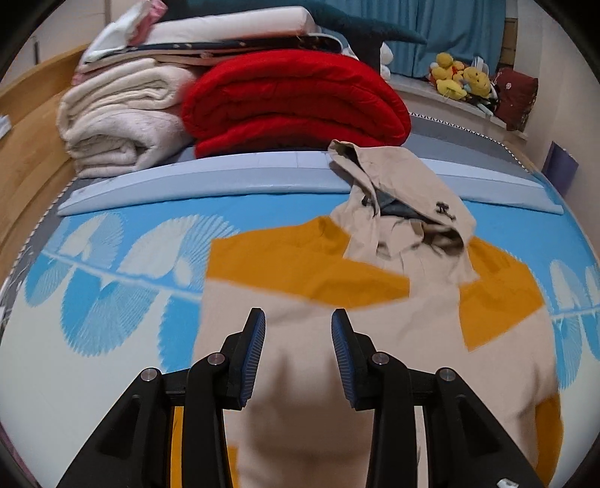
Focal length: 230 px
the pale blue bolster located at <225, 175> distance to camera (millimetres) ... 452
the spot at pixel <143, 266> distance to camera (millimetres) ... 332
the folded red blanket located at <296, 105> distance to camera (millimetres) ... 440
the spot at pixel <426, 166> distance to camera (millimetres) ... 401
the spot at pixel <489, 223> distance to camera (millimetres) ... 390
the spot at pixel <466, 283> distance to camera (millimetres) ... 279
